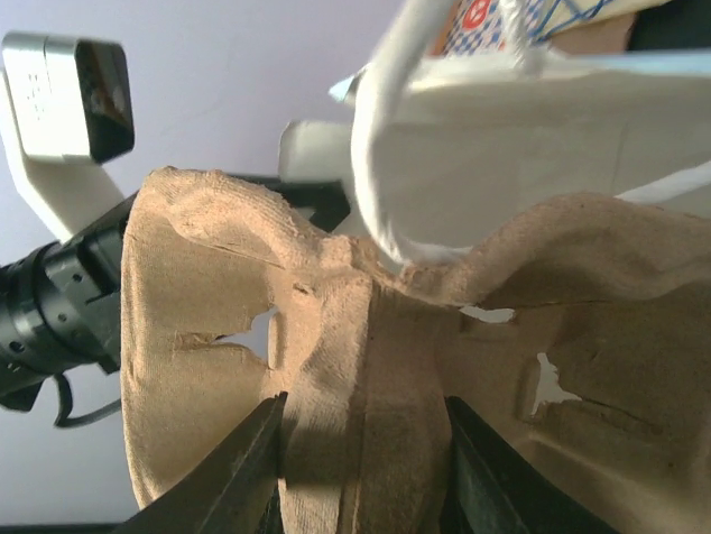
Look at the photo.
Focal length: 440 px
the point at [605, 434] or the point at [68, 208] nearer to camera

The point at [605, 434]

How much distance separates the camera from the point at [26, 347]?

185 millimeters

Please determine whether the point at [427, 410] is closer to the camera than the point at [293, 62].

Yep

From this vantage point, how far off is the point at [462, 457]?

76 millimeters

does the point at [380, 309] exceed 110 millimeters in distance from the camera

Nope

